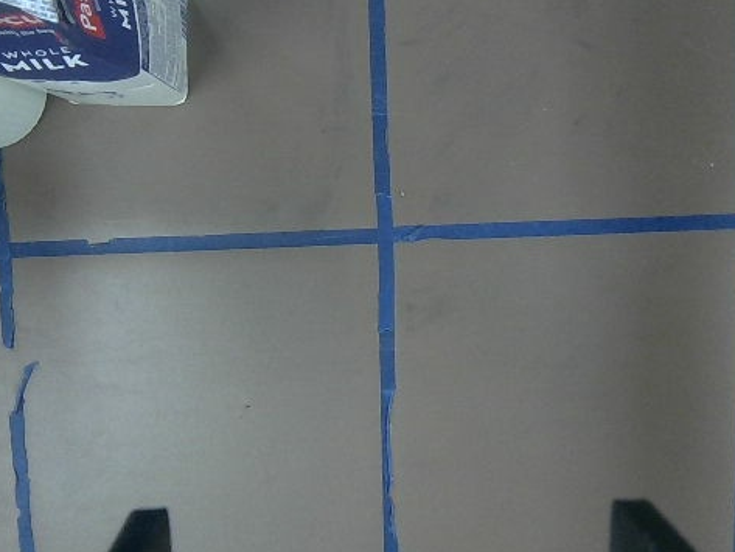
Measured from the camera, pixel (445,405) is 19.0 inches away.
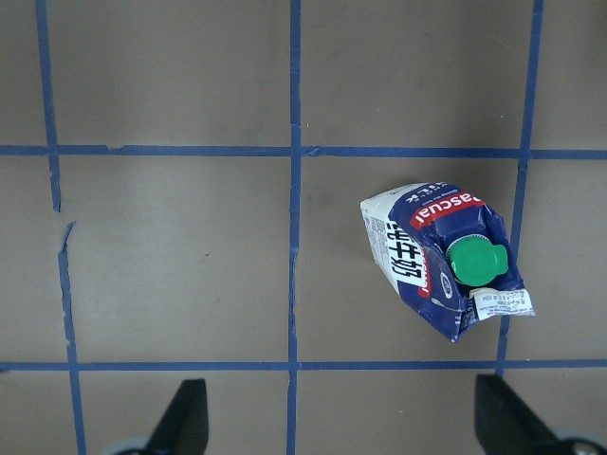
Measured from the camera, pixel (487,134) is 17.9 inches away.
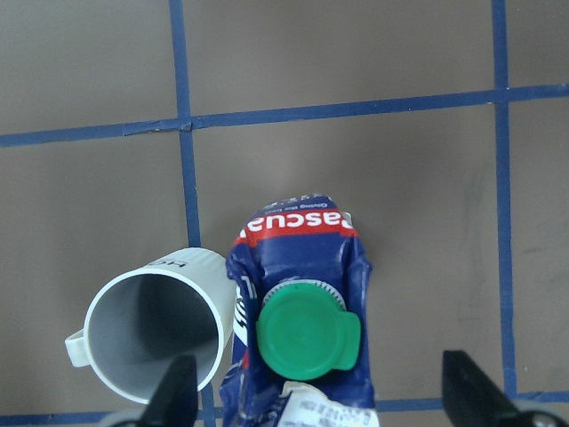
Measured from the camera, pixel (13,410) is 14.1 inches away.
